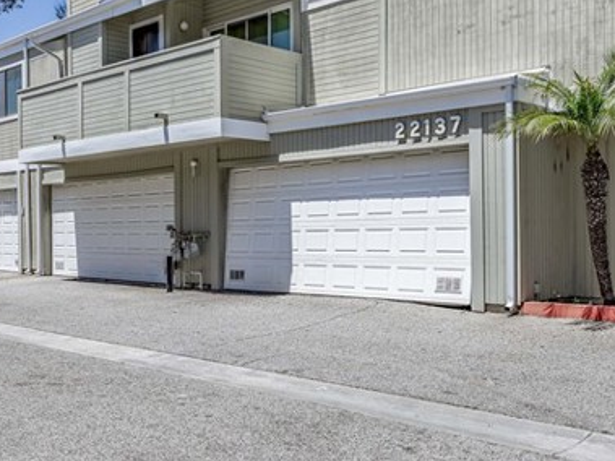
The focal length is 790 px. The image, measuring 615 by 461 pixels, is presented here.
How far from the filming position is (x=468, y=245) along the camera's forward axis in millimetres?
10646

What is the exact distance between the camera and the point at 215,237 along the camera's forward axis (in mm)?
14184

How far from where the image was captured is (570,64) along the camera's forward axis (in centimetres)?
1101

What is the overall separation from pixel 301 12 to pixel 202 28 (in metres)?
2.63

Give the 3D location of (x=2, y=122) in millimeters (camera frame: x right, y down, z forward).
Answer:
(-7507, -2660, 19534)

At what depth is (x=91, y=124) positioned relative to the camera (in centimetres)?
1532

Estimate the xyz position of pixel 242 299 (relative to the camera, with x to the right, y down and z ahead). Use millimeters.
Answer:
(-1029, 1100, 12594)

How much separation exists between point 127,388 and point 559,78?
7.56 meters

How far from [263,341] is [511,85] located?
456cm

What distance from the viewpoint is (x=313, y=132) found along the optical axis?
12458 mm

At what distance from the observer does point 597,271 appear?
997 cm

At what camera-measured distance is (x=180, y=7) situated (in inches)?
614

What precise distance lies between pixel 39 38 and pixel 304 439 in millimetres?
15584

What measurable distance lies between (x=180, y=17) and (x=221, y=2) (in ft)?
2.79

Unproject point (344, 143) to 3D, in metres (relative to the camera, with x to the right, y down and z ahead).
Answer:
(0.57, -1.32, 11.99)

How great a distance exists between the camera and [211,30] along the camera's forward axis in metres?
15.8

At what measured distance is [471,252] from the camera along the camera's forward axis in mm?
10536
